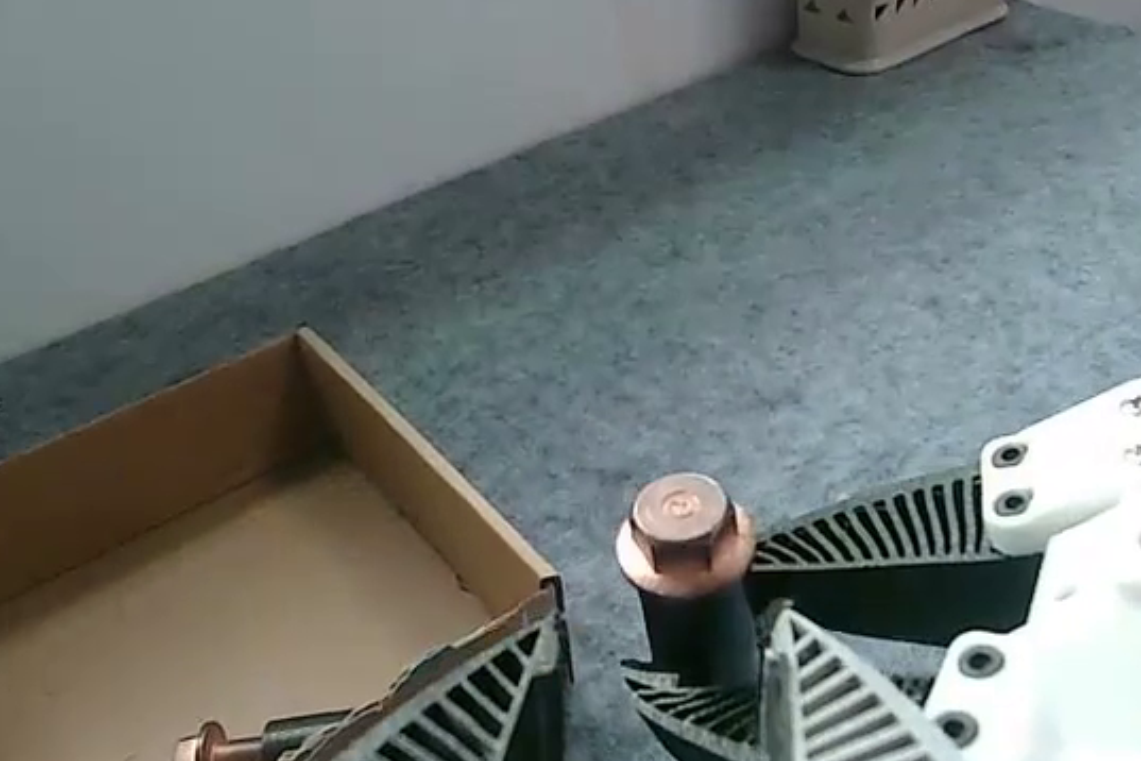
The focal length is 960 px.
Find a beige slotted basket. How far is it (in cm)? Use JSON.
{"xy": [859, 28], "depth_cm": 56.7}
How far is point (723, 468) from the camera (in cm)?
34.1
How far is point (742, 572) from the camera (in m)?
0.14
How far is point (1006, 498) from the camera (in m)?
0.15
